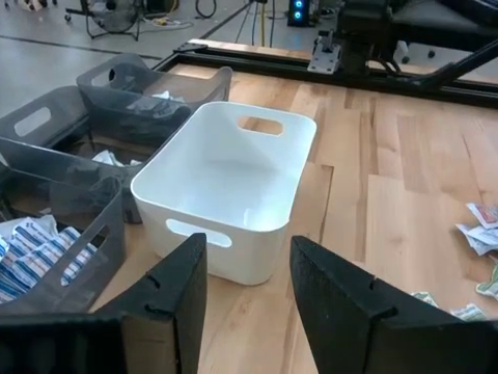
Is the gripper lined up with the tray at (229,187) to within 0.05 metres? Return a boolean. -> false
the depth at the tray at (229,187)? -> Estimated at 0.410 metres.
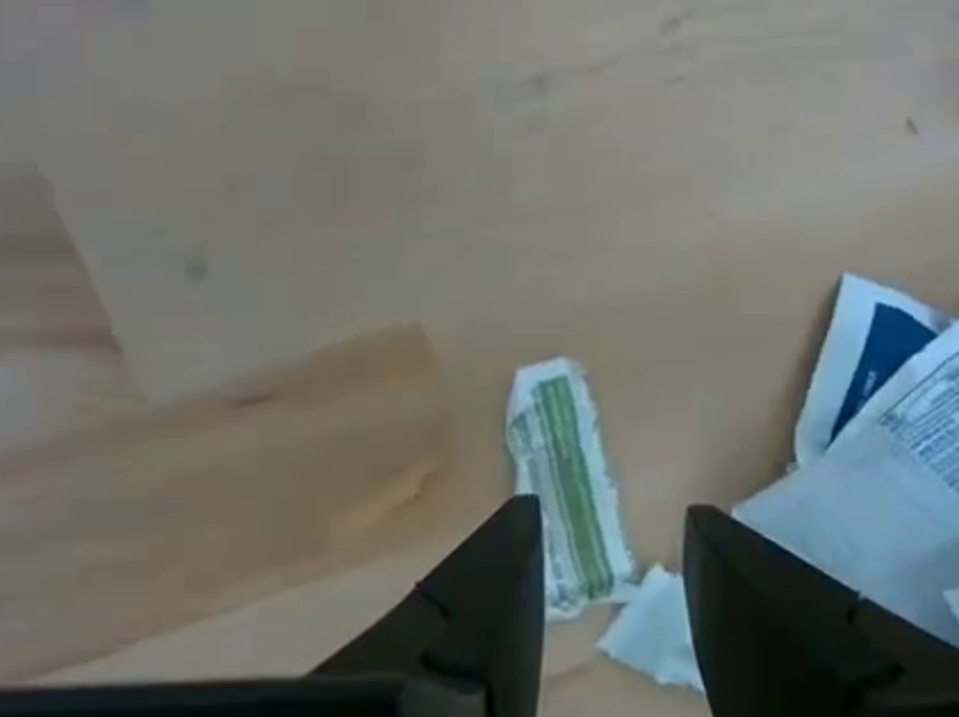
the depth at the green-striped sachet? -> Estimated at 0.152 metres.
